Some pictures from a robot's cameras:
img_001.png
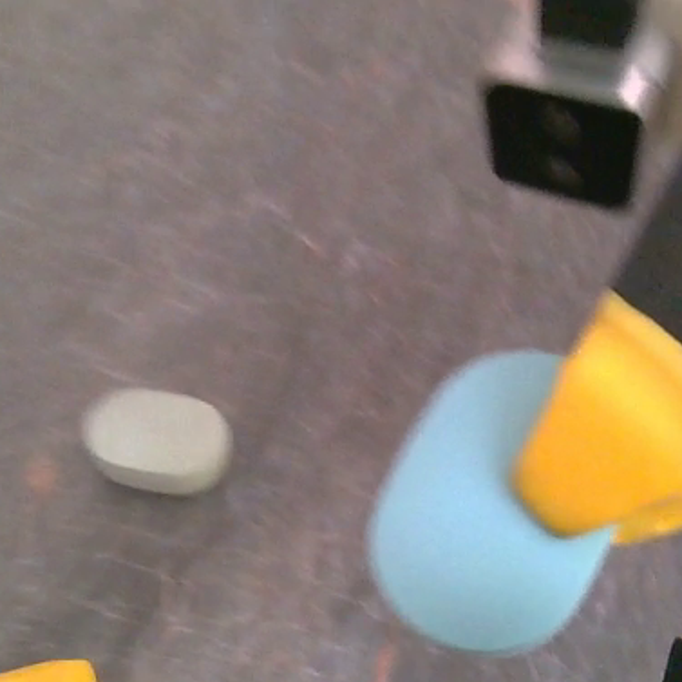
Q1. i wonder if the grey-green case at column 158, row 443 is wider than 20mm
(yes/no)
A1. yes

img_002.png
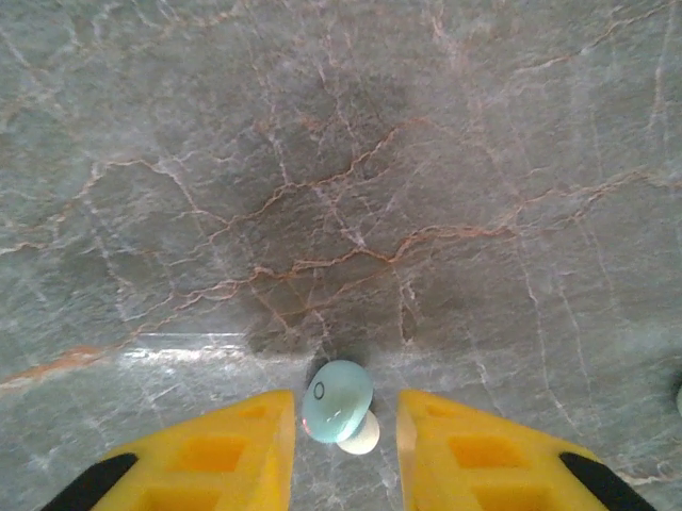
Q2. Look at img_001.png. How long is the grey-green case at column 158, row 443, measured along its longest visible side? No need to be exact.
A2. 62mm

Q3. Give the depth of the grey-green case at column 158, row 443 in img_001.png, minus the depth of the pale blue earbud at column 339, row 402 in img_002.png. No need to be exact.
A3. 197mm

